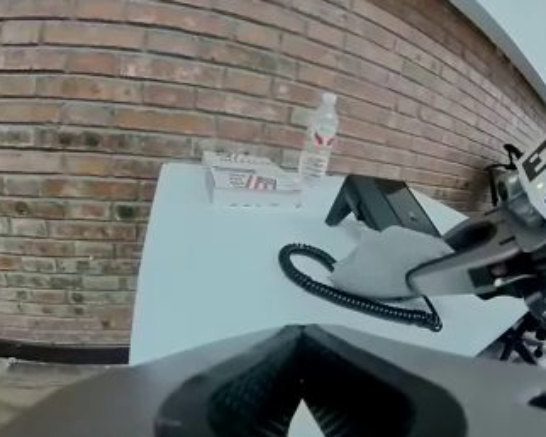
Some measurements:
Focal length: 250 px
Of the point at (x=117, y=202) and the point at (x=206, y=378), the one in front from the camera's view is the point at (x=206, y=378).
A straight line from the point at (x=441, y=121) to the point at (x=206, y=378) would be 1107mm long.
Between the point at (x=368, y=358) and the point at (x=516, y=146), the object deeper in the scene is the point at (x=516, y=146).
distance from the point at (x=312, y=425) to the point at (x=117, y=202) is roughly 648mm
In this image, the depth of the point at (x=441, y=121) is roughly 834mm.
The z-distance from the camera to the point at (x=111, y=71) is 472mm.
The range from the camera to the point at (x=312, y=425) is 143mm.
